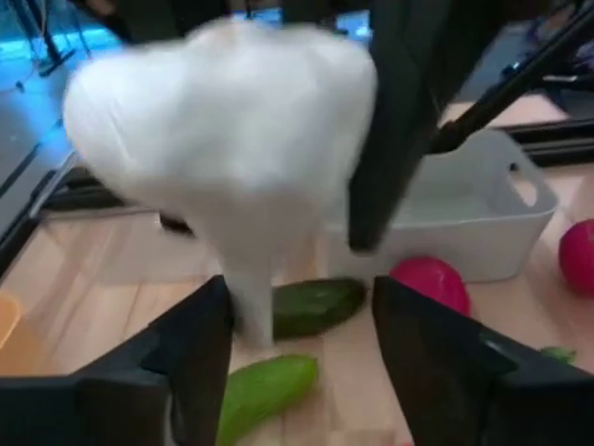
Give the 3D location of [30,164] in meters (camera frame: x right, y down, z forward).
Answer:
(-1.697, -0.374, 2.416)

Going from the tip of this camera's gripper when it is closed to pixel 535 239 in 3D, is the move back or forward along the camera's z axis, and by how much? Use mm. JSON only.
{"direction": "forward", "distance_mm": 224}

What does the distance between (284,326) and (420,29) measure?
11.26 inches

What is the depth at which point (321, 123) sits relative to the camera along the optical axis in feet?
0.224

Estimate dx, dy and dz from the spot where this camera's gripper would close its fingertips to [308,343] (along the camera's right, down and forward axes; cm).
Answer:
(0.7, 8.1, 22.8)

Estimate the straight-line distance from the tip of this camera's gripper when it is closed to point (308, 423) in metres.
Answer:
0.216

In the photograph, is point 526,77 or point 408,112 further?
point 526,77

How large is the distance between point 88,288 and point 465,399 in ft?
1.385

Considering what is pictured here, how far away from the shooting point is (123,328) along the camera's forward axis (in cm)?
36.3

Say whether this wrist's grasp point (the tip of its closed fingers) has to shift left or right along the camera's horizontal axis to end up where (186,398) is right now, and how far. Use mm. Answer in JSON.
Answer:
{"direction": "left", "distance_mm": 20}

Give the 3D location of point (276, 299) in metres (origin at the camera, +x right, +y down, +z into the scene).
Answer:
(-0.018, 0.064, 0.338)

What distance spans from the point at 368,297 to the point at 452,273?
84 mm

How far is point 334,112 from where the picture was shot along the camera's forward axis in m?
0.069

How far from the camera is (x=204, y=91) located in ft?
0.218

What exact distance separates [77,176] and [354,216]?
56.9 cm

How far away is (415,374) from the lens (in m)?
0.084

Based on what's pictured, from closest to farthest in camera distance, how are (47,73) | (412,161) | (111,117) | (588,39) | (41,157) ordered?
(111,117), (412,161), (588,39), (41,157), (47,73)

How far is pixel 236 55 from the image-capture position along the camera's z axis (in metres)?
0.069

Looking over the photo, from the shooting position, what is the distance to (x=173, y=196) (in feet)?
0.225

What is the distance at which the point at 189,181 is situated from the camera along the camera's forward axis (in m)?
0.067

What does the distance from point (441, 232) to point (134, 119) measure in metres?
0.290

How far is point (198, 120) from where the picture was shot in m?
0.066

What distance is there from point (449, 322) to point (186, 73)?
0.217 ft

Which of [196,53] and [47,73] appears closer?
[196,53]

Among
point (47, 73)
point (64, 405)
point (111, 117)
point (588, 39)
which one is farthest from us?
point (47, 73)

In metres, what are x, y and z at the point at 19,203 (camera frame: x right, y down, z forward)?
(-1.524, -0.106, 2.076)

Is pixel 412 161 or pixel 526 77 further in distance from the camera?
pixel 526 77
